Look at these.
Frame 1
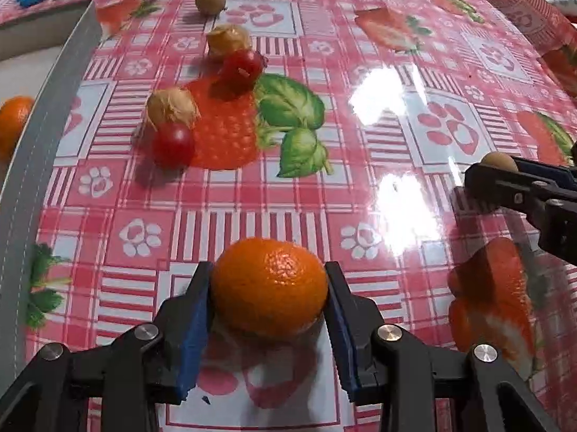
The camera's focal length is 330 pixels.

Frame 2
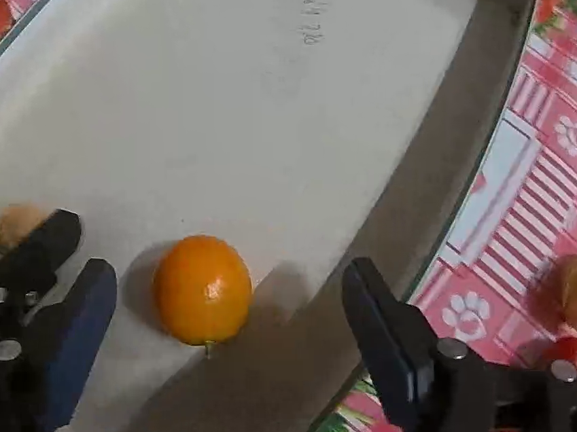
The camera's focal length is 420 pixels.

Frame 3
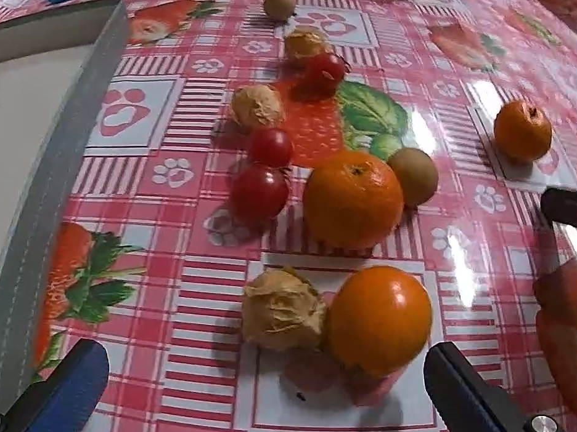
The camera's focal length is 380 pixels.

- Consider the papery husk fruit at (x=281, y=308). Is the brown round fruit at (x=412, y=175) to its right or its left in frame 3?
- Right
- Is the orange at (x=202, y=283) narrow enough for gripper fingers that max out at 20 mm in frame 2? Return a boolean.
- False
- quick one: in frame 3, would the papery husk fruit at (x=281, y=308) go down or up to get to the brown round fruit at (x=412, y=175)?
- Up
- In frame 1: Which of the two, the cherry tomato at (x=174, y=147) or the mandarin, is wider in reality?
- The mandarin
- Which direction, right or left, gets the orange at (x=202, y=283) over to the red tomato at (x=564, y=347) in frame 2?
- Right
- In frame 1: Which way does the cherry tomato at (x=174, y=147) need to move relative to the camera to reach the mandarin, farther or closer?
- Closer
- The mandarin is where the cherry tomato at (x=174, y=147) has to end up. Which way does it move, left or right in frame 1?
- Right
